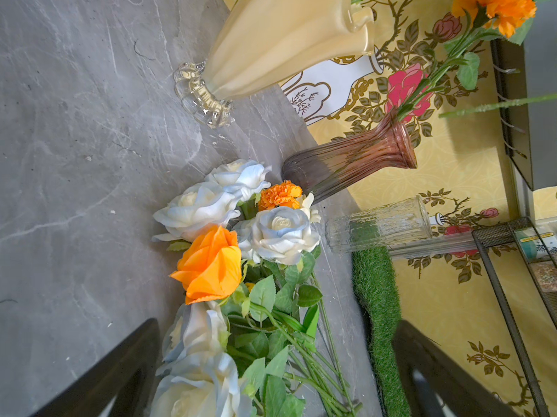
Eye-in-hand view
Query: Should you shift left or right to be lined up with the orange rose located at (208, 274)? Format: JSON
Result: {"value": "left"}
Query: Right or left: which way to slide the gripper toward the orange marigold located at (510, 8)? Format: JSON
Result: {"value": "right"}
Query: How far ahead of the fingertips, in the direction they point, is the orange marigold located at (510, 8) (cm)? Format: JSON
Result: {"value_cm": 23.0}
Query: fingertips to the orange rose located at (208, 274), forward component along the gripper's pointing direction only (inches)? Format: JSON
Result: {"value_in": 3.4}
